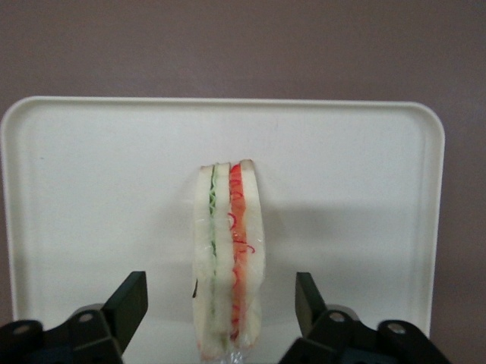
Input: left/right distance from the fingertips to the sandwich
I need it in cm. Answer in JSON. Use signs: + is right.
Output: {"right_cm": 0.1}
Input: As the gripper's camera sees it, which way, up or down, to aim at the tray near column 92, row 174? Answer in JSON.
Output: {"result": "up"}
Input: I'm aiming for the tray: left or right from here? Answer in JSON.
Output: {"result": "left"}
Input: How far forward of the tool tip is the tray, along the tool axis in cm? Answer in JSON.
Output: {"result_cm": 10.3}
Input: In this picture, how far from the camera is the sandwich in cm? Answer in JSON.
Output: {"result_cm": 19.9}
